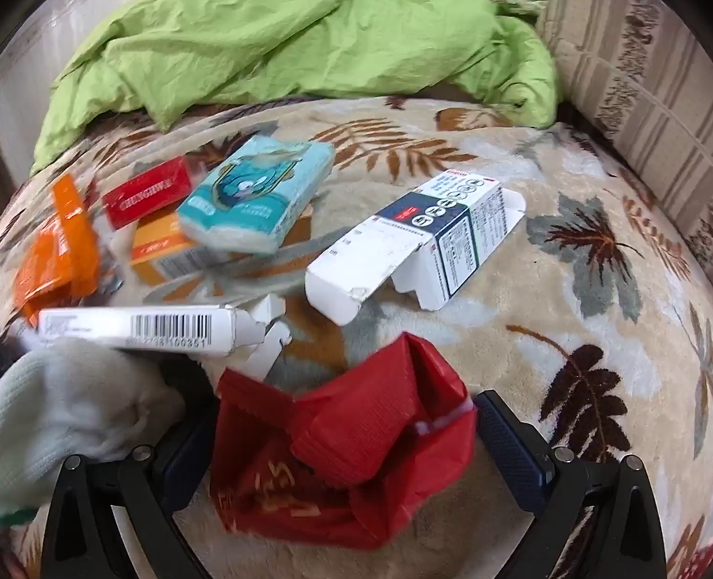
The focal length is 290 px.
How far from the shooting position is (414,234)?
0.115 meters

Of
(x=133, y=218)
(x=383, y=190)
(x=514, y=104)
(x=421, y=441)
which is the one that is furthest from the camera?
(x=514, y=104)

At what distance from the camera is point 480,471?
0.085 m

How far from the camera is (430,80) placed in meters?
0.360

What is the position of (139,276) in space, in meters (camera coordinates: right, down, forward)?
(-0.119, -0.009, 0.127)

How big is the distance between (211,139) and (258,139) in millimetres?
147

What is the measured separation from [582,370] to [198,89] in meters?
0.491

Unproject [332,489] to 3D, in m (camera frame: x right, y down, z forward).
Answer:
(-0.007, 0.057, 0.069)

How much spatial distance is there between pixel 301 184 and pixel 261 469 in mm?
111

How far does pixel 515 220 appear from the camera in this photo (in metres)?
0.164

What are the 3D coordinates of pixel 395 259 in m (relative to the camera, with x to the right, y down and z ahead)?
(0.015, -0.012, 0.109)

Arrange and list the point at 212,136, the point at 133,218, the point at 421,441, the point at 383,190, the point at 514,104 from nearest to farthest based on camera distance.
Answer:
the point at 421,441 → the point at 133,218 → the point at 383,190 → the point at 212,136 → the point at 514,104

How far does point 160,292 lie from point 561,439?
0.209 m

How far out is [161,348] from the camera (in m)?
0.073

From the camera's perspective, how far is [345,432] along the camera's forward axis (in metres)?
0.063

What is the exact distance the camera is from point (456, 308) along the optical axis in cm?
13.2

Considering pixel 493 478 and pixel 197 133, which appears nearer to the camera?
pixel 493 478

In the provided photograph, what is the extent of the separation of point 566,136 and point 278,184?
555mm

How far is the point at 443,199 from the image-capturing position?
0.133 meters

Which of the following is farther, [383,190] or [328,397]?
[383,190]

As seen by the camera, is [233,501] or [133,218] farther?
[133,218]

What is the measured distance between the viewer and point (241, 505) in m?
0.067
